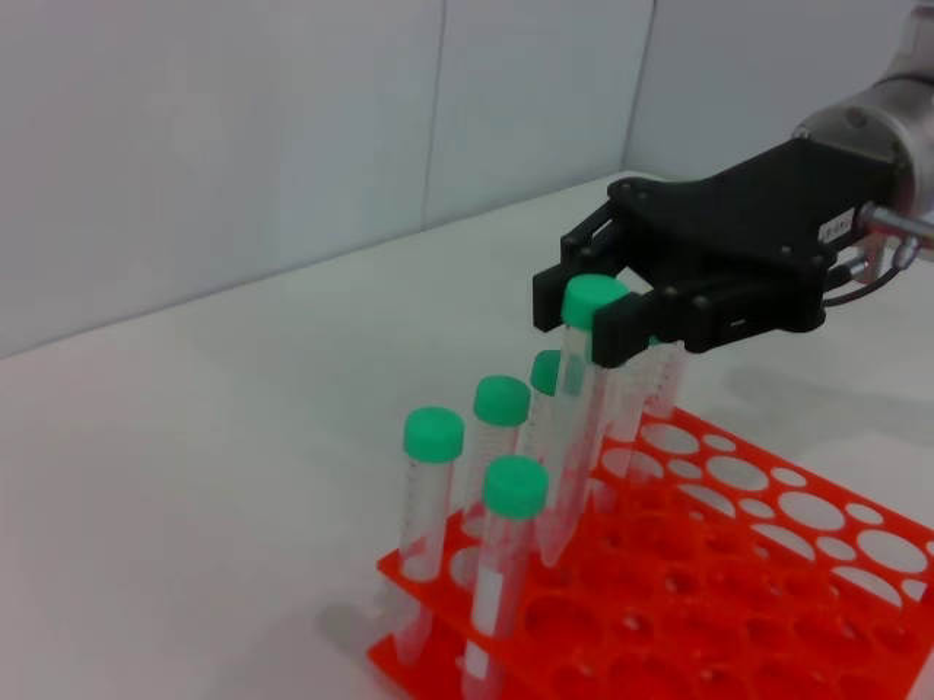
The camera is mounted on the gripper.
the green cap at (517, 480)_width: 2 centimetres
